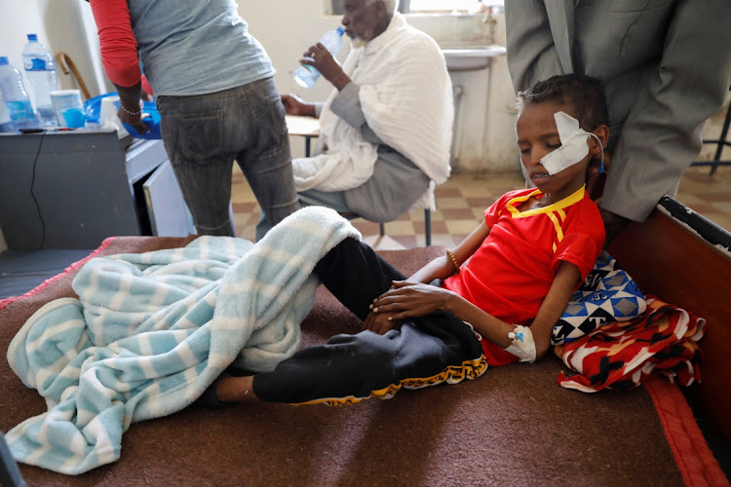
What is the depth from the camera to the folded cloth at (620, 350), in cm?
85.4
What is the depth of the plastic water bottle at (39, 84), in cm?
190.9
